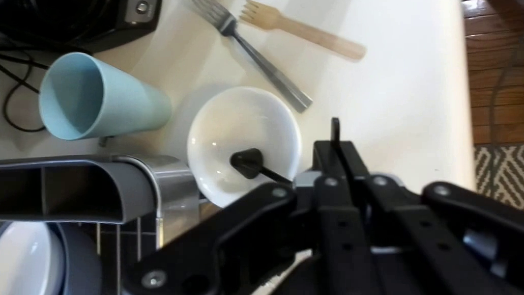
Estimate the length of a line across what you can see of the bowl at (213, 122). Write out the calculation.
Actual size ≈ 13.4 cm
Edge pixels: (188, 164), (294, 118)
Size in the image = √((294 − 188)² + (164 − 118)²) = 116 px
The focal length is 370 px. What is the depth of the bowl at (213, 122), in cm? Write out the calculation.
Depth = focal length × actual size / size in the image = 370 × 13.4 / 116 = 42.7 cm
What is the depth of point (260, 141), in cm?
42.3
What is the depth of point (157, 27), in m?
0.503
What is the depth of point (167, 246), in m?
0.097
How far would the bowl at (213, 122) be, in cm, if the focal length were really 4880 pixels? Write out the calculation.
Depth = focal length × actual size / size in the image = 4880 × 13.4 / 116 = 563.7 cm
